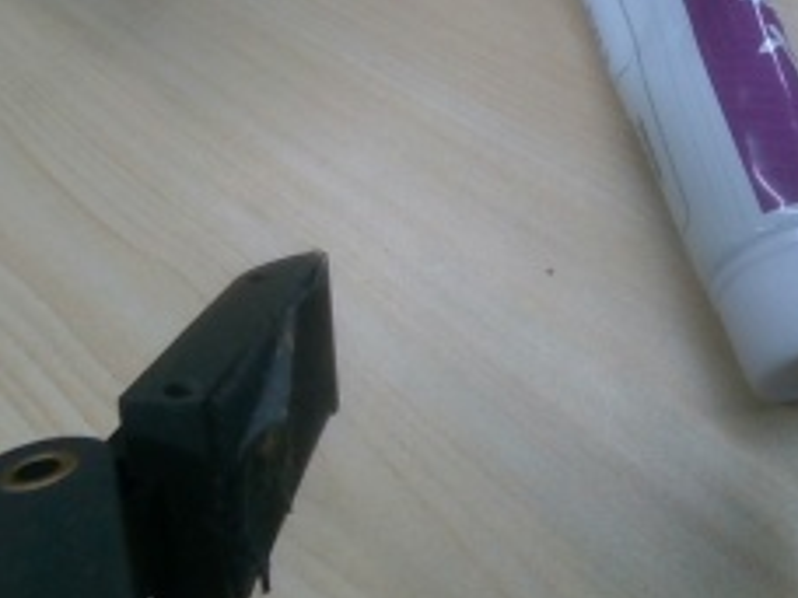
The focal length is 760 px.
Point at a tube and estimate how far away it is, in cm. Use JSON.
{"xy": [701, 64], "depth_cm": 13.8}
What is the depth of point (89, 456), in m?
0.07
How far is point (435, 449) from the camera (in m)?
0.14
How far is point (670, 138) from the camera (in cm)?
13.8
